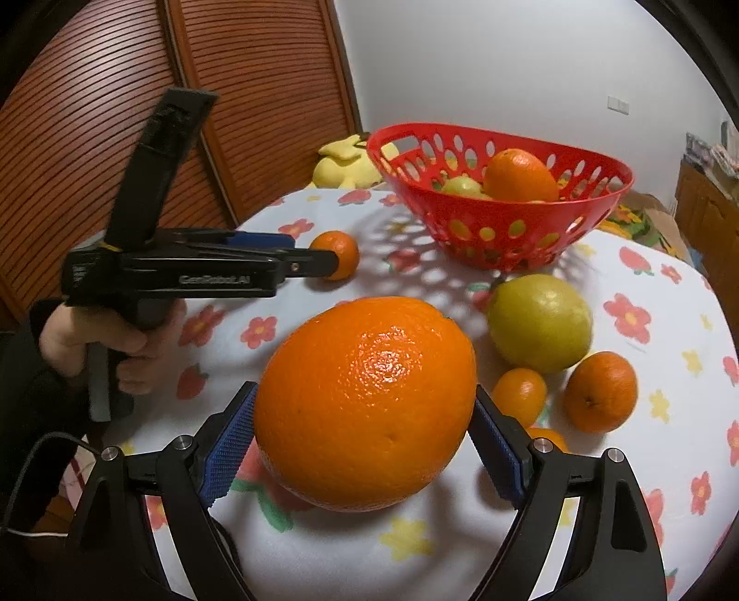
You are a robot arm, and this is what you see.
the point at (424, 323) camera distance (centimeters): 9.5
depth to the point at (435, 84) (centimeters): 147.9
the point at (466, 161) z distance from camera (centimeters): 30.1
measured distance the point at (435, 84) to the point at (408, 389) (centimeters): 215.5
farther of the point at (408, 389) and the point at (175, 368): point at (175, 368)
